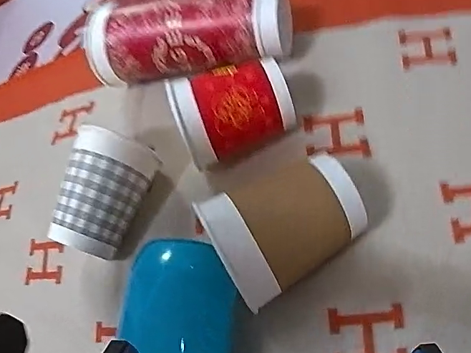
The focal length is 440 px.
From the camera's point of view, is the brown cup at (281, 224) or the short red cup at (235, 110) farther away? the short red cup
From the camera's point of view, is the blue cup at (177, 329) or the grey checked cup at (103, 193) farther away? the grey checked cup
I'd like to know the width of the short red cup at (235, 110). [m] approximately 0.077 m
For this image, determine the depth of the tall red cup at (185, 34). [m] approximately 0.321 m
